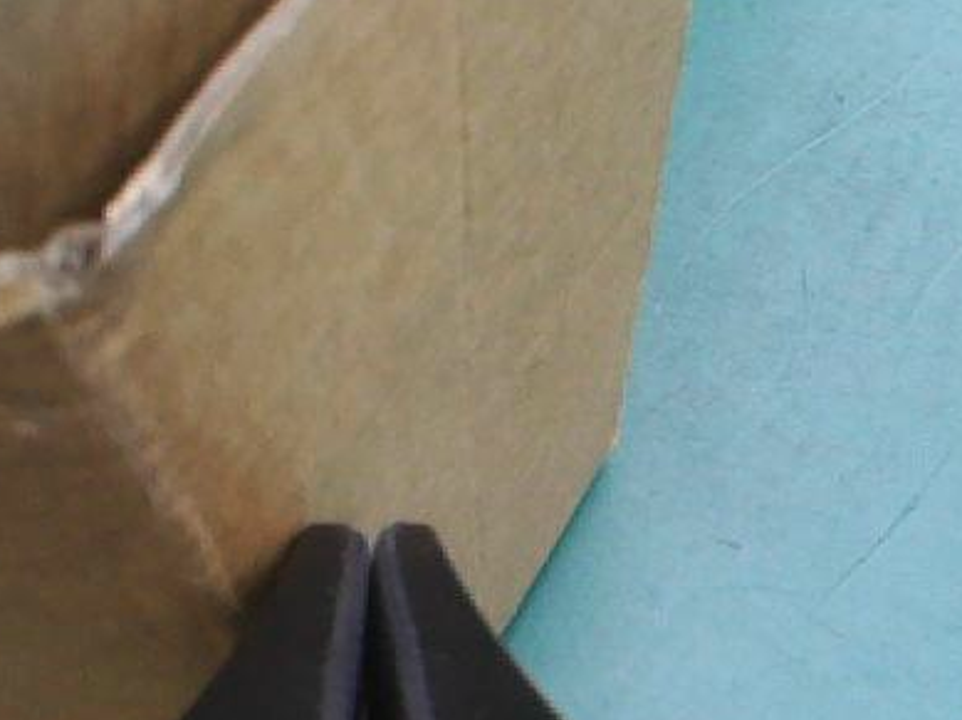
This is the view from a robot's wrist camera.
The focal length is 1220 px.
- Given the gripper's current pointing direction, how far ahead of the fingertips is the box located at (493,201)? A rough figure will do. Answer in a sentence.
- The approach depth from the fingertips to the box located at (493,201) is about 0.03 m.
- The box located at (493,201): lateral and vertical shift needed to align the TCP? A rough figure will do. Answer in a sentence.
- The sideways and vertical offset from the gripper's axis to the box located at (493,201) is 0.01 m right and 0.03 m up.
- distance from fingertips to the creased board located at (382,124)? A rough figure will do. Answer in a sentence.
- From the end effector fingertips to the creased board located at (382,124) it is 0.05 m.
